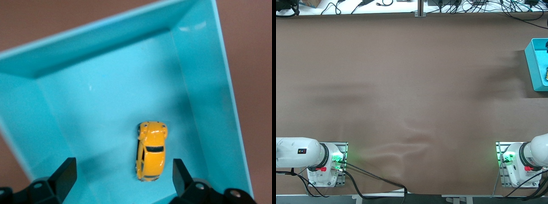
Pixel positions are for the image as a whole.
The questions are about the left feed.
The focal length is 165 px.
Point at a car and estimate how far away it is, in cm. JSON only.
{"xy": [151, 156], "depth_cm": 24.5}
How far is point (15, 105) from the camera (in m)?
0.179
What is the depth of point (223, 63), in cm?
18.9
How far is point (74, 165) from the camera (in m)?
0.147
